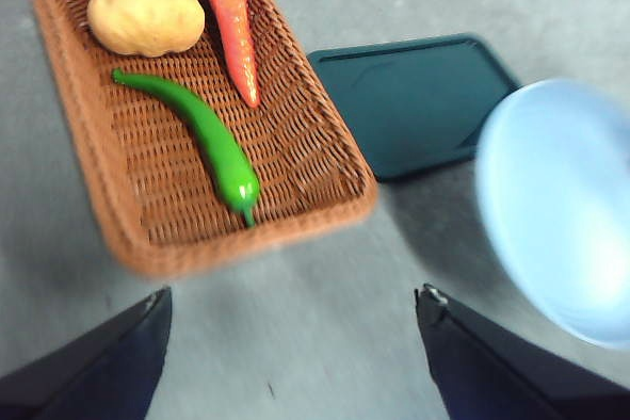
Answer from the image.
Where does the potato lie vertically with respect to the gripper's line of approach, according to the wrist camera? Report lengths in cm. A rough figure will do. Just the number. Use signs: + is up.
8
How far forward until the jaws are level with the wicker basket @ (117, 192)? Report lengths in cm. A rough figure will do. Just the number.
17
Given the wrist camera frame, should the end effector be moved up or down to point directly at the carrot?
up
Compute the depth of the pepper in camera coordinates. Report lengths in cm. A rough figure will do. Just the number.
37
